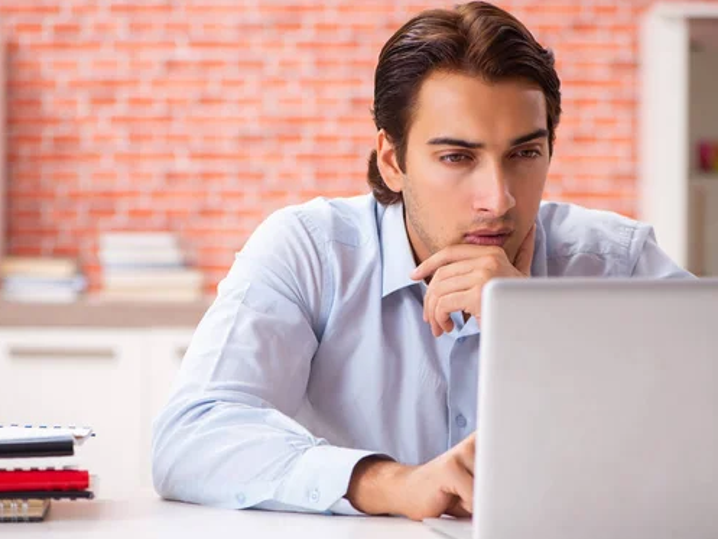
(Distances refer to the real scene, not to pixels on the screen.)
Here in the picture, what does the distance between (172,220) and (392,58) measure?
2.59 metres

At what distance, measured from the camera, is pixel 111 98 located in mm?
4362

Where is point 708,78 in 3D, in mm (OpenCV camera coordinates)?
(1253, -683, 4173)

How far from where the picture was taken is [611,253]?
2.02m

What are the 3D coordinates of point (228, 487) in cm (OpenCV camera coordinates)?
(-16, 27, 146)

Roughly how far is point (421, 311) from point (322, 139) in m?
2.58

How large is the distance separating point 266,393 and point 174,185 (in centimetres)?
277

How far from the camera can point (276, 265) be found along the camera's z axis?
1843 mm

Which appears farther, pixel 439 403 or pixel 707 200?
pixel 707 200

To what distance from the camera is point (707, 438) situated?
107cm

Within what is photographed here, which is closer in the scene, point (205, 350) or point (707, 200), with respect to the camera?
point (205, 350)

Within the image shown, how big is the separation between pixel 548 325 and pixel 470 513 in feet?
1.22

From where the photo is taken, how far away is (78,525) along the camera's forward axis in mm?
1328

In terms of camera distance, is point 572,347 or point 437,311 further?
point 437,311

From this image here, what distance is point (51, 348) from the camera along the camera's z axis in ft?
12.6

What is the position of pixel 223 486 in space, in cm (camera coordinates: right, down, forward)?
(-17, 27, 146)

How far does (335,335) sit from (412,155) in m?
0.32

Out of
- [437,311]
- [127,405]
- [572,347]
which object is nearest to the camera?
[572,347]

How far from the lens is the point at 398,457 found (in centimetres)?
184

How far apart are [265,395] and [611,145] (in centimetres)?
300

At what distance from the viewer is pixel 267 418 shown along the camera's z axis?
5.14ft

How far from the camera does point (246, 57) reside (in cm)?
438

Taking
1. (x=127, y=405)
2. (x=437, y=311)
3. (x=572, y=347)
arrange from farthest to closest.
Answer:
(x=127, y=405) → (x=437, y=311) → (x=572, y=347)
